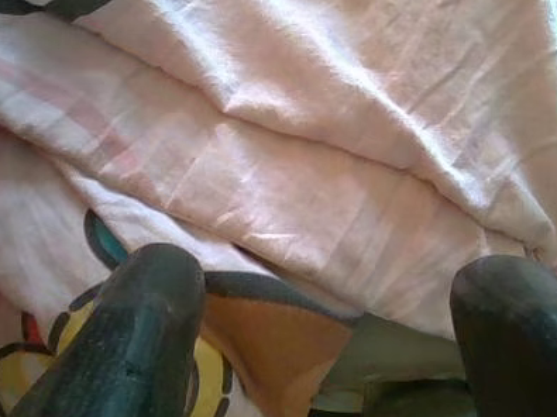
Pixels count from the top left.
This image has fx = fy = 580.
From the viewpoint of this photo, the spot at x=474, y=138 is 23 cm away.
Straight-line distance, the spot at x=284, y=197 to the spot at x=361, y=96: 5 cm.
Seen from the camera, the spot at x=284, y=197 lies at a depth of 22 cm.
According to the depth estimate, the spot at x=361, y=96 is 22 cm from the camera.
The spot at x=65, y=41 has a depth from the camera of 23 cm.
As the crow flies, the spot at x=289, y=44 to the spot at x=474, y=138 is 8 cm.
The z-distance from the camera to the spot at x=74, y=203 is 22 cm.
